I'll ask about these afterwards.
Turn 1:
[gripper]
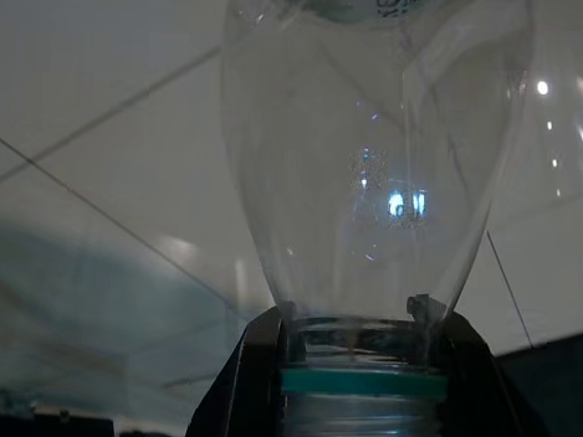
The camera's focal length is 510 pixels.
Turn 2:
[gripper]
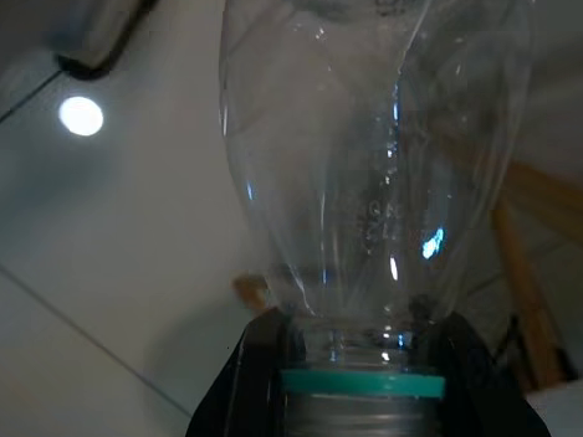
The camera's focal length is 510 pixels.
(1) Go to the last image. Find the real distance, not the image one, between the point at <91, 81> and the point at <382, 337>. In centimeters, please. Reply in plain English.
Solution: The vector from the point at <91, 81> to the point at <382, 337> has a length of 58.1 cm.
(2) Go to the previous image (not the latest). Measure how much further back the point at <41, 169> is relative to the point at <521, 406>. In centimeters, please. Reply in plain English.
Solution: The front-to-back separation from the point at <521, 406> back to the point at <41, 169> is 81.3 cm.
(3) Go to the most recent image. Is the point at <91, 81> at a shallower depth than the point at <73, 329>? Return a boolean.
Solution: true
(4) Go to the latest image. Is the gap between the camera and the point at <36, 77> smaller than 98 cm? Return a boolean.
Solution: true
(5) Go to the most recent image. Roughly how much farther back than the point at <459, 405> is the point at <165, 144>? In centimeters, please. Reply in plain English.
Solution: Along the optical axis, the point at <165, 144> is offset behind the point at <459, 405> by 54.8 cm.
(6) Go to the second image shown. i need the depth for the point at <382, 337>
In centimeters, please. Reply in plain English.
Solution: Measured from the camera, the point at <382, 337> is 9.4 cm away.
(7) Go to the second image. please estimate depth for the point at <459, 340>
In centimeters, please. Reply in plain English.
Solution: The distance between the lens and the point at <459, 340> is 8.7 cm.
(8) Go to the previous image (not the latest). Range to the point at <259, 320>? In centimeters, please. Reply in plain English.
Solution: Along the camera's viewing axis, the point at <259, 320> is 9.5 cm out.
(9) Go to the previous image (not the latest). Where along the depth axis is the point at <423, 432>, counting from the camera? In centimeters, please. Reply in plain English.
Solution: The point at <423, 432> lies at roughly 7.9 cm from the camera.
